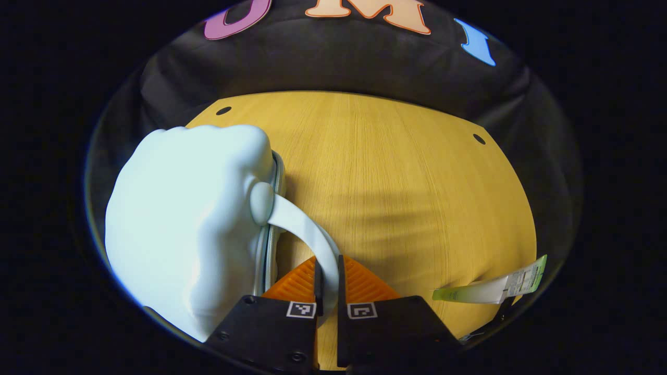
### Which one is farther, camera-wise: the surface at 221,118 or the surface at 202,259?
surface at 221,118

### Along the viewing direction, how far away is the surface at 271,263, in inches? Digits only.
4.9

### Depth check: which is nearer the camera, the surface at 456,256 or the surface at 441,84?
surface at 456,256

### Could you estimate how far the surface at 291,255 is from the camera, in inches? Digits only.
7.0

### Could you work out the distance between the surface at 221,118 and the surface at 441,84, in inches? Digits only.
26.5

### please estimate depth for the surface at 293,216
Use inches. Digits only.
5.2

### How far is the surface at 202,259 from the surface at 291,255, in inches? Digits only.
4.4

### The surface at 271,263 from the surface at 456,256, distance, in inches? Digits only.
9.8

